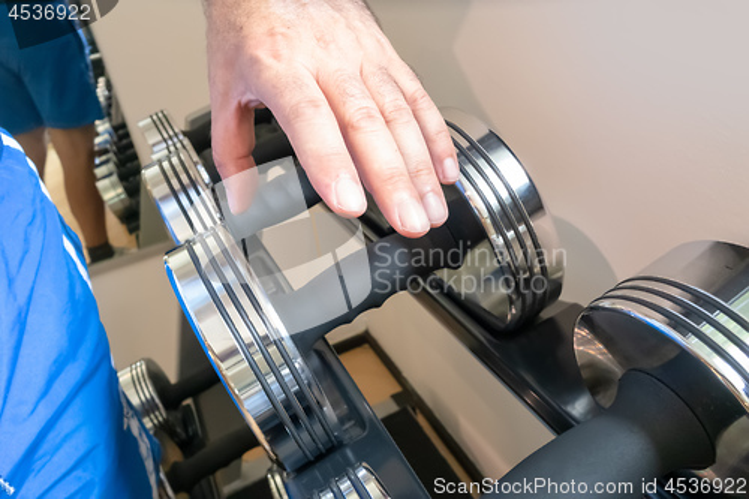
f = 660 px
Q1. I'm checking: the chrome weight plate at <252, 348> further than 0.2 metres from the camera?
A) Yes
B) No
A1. A)

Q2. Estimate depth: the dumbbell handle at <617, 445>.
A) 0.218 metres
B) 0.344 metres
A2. B)

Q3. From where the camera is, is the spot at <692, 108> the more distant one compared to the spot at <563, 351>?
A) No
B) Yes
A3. A)

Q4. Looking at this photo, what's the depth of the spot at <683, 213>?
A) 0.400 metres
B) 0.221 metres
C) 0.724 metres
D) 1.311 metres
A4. A)

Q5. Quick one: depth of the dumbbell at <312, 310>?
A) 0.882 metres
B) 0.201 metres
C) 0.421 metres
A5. C)

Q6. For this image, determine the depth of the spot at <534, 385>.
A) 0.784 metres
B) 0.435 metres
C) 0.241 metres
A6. B)

